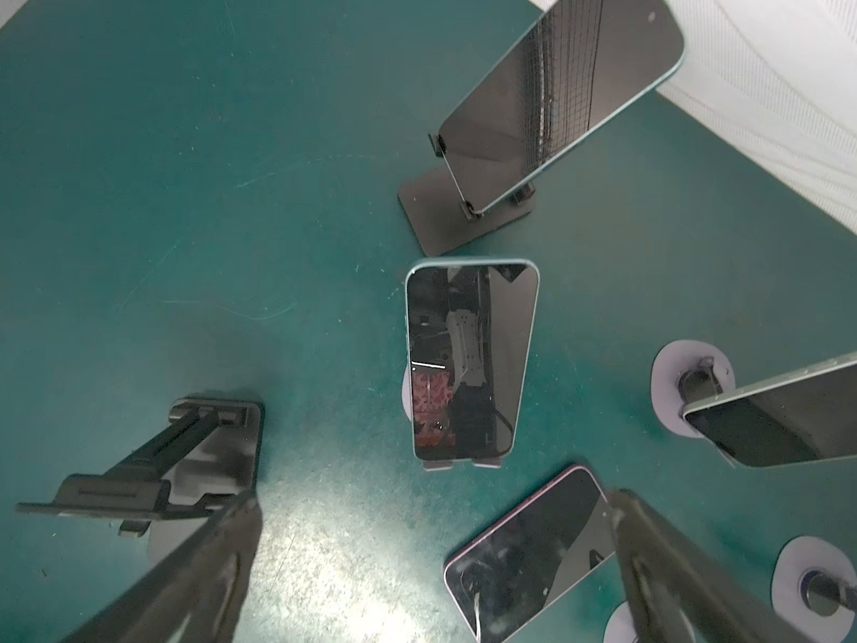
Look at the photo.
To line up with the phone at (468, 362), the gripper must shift right.
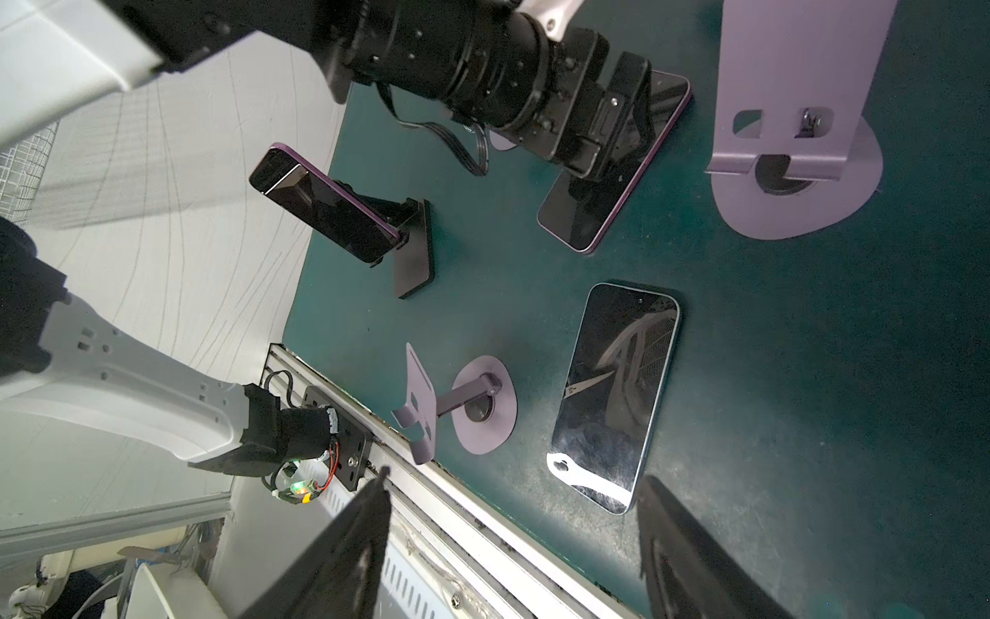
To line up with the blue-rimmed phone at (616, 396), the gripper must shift right.
